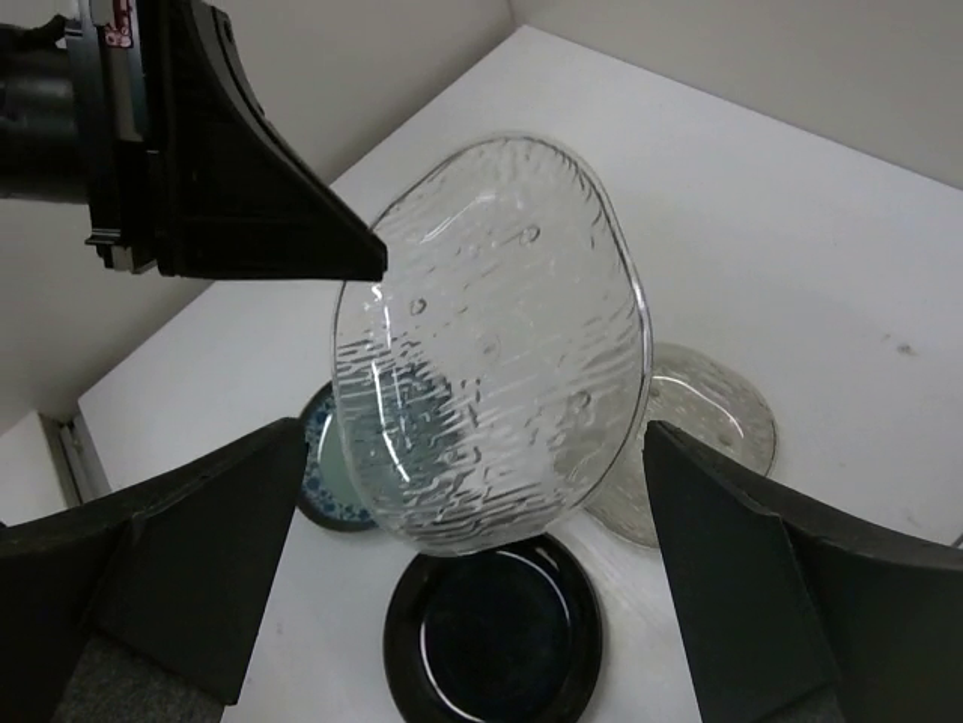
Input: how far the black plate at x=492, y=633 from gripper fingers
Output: I estimate 29.3 centimeters.
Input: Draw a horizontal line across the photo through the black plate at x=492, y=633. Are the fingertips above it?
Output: Yes.
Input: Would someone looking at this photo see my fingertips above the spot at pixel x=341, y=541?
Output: Yes.
